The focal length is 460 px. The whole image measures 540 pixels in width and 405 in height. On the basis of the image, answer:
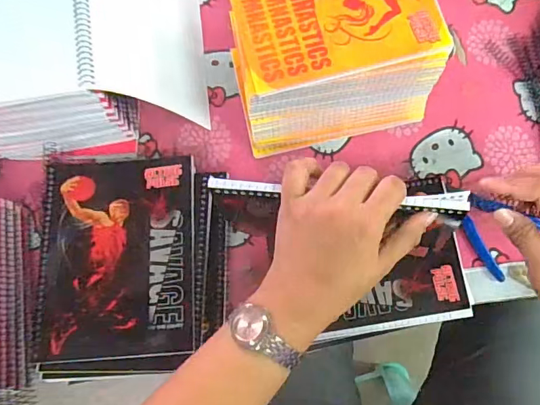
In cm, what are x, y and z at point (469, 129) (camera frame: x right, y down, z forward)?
(24.2, -8.7, 54.0)

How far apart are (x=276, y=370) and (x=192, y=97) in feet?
1.165

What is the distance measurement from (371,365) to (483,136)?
2.564ft

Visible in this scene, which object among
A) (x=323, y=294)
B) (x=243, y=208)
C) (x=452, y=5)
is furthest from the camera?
(x=452, y=5)

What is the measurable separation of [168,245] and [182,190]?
0.057m

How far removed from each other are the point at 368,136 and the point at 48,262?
369 mm

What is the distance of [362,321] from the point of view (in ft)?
1.475

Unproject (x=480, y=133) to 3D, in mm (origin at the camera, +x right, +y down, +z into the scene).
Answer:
(255, -82, 537)

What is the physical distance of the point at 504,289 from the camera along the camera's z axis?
470 millimetres

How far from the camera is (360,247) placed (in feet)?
1.017

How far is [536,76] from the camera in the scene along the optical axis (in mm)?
542

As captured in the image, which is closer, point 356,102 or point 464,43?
point 356,102

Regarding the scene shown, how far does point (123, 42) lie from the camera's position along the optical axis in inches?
20.73

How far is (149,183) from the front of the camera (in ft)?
1.635

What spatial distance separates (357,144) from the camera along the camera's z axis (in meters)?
0.556

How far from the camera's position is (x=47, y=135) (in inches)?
23.91

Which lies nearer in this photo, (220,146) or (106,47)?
(106,47)

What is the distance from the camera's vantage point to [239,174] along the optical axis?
0.569 m

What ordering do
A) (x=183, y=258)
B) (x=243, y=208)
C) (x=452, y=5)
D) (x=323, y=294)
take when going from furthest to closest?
(x=452, y=5) > (x=243, y=208) > (x=183, y=258) > (x=323, y=294)

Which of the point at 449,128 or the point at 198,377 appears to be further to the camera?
the point at 449,128

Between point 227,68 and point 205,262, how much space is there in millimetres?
260

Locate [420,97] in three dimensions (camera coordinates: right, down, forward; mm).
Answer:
(167, -114, 503)

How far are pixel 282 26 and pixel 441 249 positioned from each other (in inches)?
10.89
